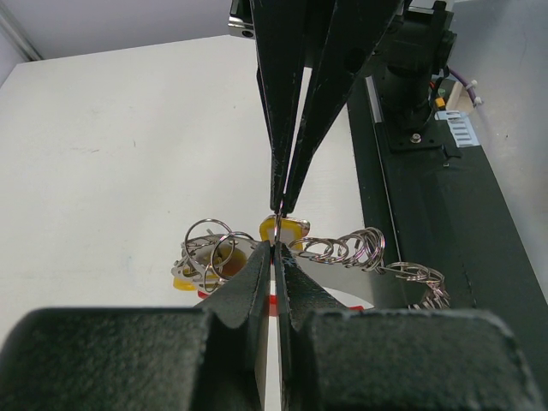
The z-distance from the camera to point (282, 90) is 13 cm.
The z-distance from the camera to point (240, 135) is 52 cm.
The z-distance from the camera to point (503, 226) is 38 cm.
The z-distance from the camera to point (501, 79) is 50 cm.
The z-distance from the camera to point (443, 103) is 50 cm.
The z-distance from the camera to point (473, 23) is 58 cm.
Point (181, 155) sits 52 cm from the camera.
